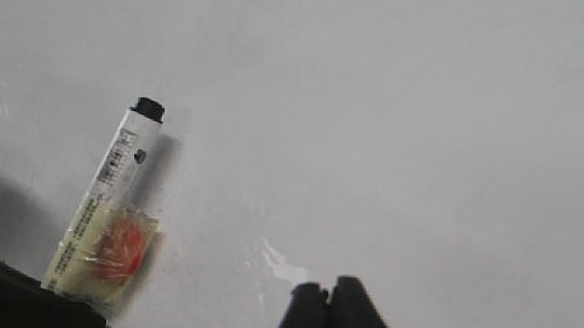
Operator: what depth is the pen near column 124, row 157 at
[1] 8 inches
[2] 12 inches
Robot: 2
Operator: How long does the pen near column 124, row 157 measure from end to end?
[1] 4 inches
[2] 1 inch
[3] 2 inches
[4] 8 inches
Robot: 1
